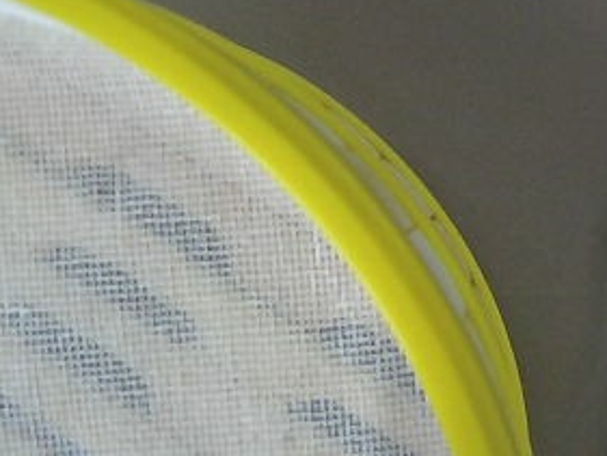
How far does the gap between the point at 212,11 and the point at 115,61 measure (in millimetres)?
93

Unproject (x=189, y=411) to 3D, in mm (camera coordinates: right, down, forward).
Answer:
(-19, 31, 174)

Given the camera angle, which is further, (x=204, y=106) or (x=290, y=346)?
(x=290, y=346)

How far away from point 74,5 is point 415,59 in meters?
0.13

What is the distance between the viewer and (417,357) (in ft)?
0.44

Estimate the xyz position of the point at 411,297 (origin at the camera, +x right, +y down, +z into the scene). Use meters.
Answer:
(0.014, 0.009, 0.134)

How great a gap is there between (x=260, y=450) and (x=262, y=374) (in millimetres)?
13

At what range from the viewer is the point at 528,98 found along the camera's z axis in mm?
245

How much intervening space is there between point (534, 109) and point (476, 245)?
0.04 metres

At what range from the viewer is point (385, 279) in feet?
0.44

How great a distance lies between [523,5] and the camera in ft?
0.80

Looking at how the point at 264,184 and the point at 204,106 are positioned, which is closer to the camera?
the point at 204,106

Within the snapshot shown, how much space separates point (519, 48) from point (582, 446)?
0.335 ft

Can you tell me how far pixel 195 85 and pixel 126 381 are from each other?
6.4 cm

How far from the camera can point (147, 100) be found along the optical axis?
17.0 cm

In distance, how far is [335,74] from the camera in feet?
0.83

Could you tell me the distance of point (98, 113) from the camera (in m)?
0.17

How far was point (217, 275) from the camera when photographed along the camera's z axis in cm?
17.1

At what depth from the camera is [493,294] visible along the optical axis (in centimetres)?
24.9

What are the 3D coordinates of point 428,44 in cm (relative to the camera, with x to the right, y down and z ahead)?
(3.1, -4.6, 24.9)
